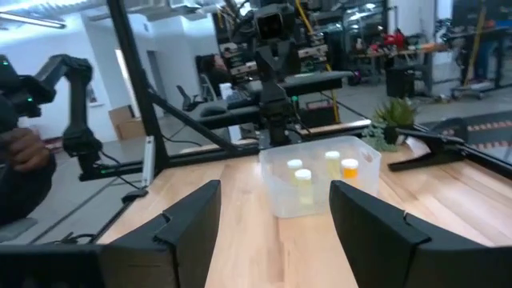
Quick one: lateral offset from the jaws to the round white cap seen at [349, 163] (cm)?

14.9 to the right

does the gripper need to shift left to line up with the bottle seen at [302, 174]
(yes/no)

no

how much further does the gripper need to advance to be level with the bottle seen at [302, 174]
(in cm)

29.0

